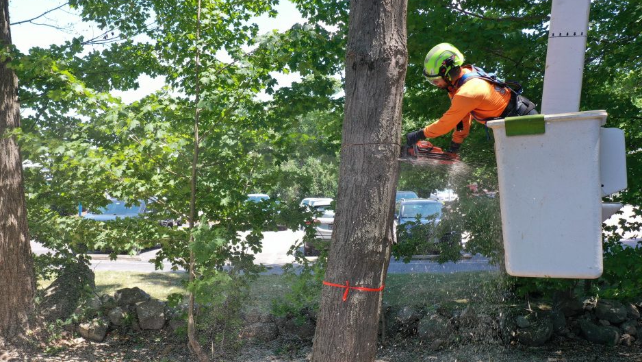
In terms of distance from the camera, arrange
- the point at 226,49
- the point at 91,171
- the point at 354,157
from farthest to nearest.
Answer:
1. the point at 226,49
2. the point at 91,171
3. the point at 354,157

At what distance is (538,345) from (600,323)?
100cm

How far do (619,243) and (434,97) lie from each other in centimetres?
236

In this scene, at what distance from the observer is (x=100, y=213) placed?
18.2ft

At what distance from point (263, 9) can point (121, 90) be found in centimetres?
273

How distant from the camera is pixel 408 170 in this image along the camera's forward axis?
5058 mm

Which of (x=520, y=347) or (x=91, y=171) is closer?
(x=91, y=171)

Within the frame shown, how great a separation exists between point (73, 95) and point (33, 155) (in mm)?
614

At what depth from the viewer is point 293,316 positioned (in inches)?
250

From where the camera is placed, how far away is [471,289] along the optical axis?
282 inches

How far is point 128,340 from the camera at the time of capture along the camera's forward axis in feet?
19.9

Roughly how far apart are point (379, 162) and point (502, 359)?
371cm

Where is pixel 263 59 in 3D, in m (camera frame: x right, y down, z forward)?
(-0.57, -1.19, 5.28)

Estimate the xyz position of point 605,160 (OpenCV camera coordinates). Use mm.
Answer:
(1329, -95, 2543)

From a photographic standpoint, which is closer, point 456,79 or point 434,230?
point 456,79

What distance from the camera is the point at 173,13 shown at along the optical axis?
20.1 ft

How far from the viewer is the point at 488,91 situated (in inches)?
134

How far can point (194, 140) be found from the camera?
5199 millimetres

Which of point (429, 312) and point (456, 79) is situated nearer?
point (456, 79)

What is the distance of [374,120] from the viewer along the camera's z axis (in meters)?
3.07

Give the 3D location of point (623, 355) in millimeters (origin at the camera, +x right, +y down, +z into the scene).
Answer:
(3312, 1905, 5974)

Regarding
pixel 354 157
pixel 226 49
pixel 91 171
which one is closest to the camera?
pixel 354 157

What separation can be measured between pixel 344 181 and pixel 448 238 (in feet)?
10.4
